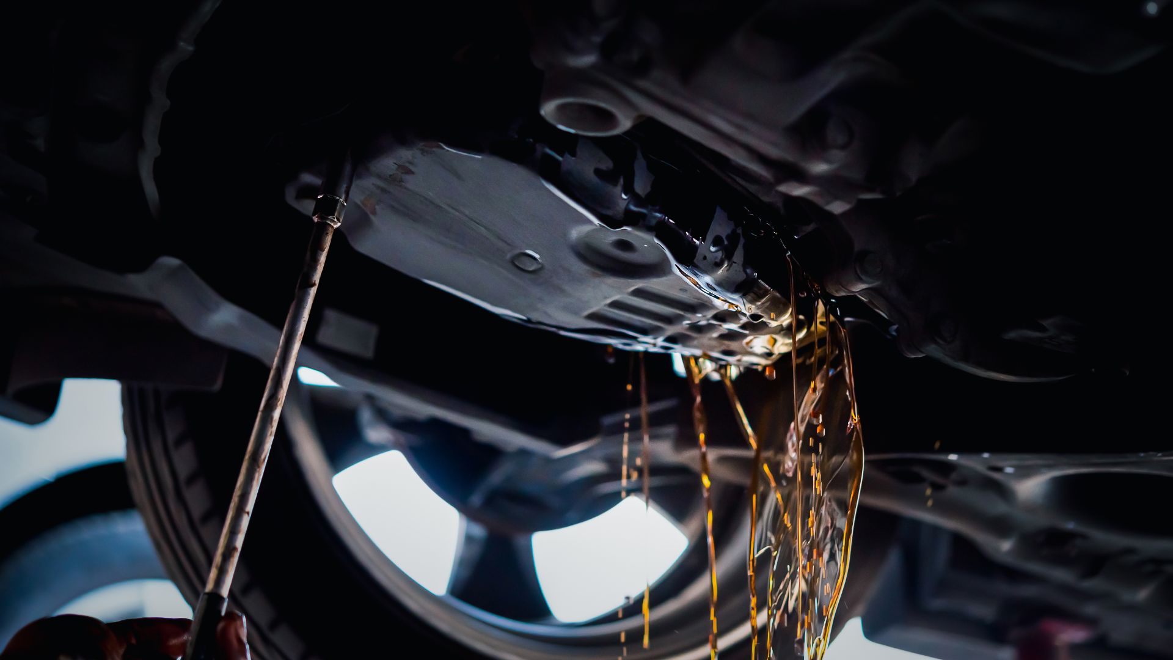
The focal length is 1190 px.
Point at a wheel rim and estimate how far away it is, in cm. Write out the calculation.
Location: (544, 630)
Endpoints: (312, 497), (745, 638)
Apparent span = √((745 − 312)² + (638 − 497)²) = 455 px
Real span ≈ 40.4 cm
Depth = focal length × real span / apparent span = 1190 × 40.4 / 455 = 105.7 cm
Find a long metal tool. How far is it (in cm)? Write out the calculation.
Location: (267, 411)
Endpoints: (197, 658), (349, 154)
Apparent span = √((349 − 197)² + (658 − 154)²) = 526 px
Real span ≈ 29.8 cm
Depth = focal length × real span / apparent span = 1190 × 29.8 / 526 = 67.4 cm
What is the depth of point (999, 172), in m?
0.61
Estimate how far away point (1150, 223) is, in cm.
63.8
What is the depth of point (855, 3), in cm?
54.2
